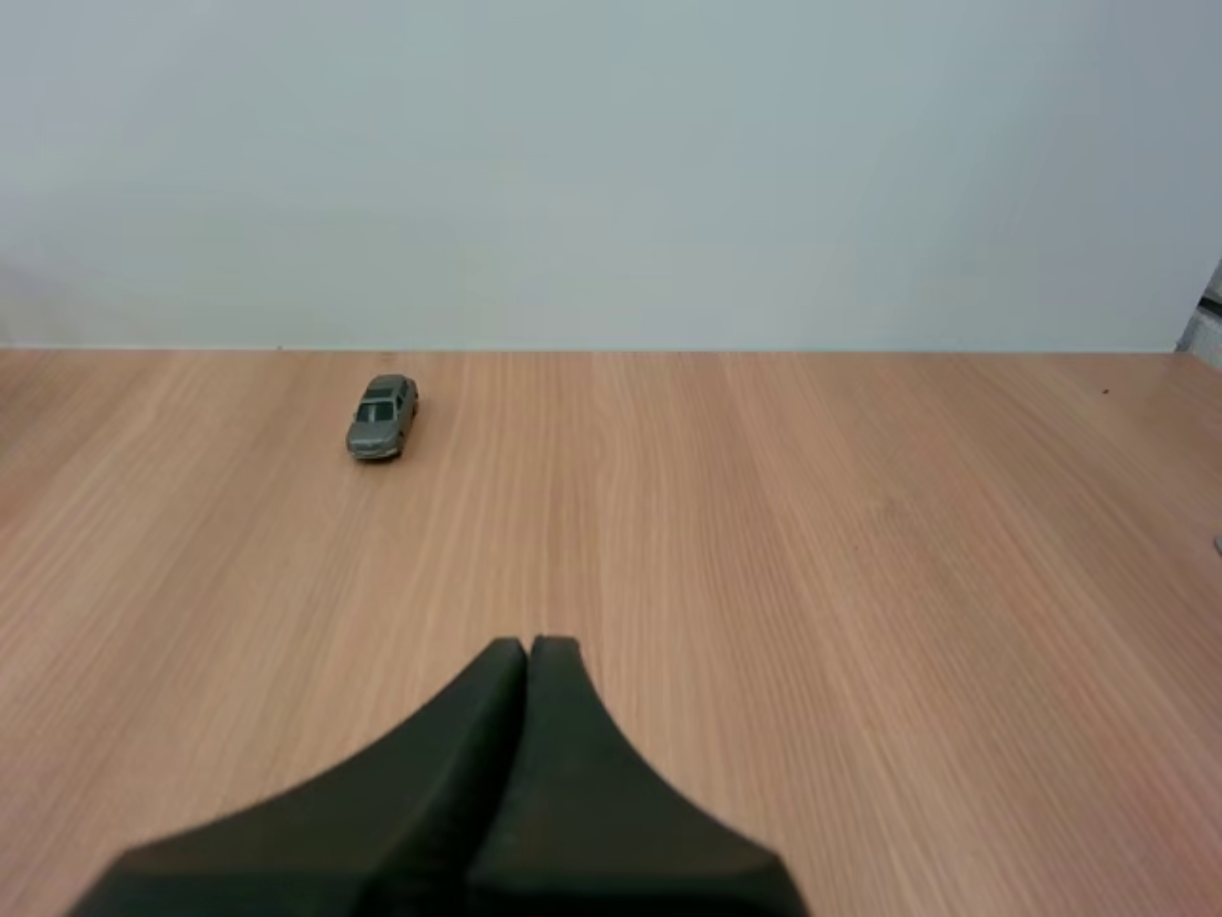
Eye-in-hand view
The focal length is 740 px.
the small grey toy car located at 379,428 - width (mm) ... 28
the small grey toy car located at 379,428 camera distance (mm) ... 372
